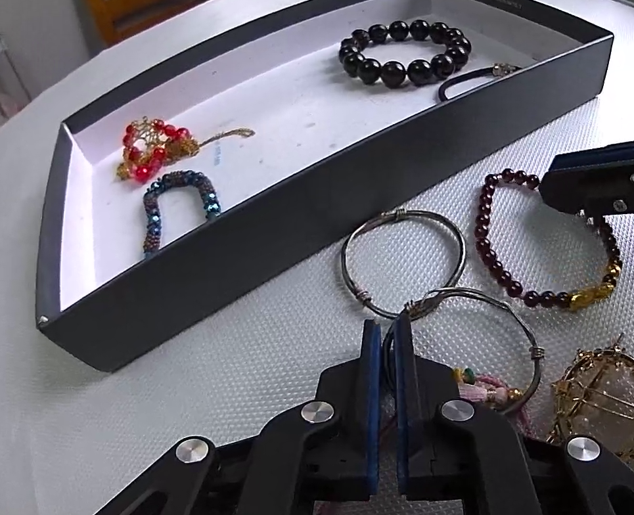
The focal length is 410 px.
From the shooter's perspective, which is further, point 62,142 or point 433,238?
point 62,142

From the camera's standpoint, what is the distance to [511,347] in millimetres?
117

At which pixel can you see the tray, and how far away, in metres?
[322, 193], 0.137 metres

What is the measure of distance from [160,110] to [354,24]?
152 millimetres

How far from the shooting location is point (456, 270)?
13.6 centimetres

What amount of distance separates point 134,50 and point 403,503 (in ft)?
1.617

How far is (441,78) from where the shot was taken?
209 mm

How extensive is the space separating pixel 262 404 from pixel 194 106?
0.679 ft

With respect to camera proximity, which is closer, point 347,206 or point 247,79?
point 347,206

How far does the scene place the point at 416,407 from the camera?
8.1 cm

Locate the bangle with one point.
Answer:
[470,337]

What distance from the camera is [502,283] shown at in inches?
5.11

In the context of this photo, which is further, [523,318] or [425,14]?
[425,14]

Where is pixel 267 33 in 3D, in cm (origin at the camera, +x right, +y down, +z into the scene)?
(-3.9, -15.0, 24.5)

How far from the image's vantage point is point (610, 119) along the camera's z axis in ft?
0.548

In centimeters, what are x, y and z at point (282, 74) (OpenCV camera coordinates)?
(-2.7, -12.2, 25.3)

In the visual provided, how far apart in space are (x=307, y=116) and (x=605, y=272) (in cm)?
16.7

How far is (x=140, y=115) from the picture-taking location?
0.793ft

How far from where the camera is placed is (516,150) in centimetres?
16.7
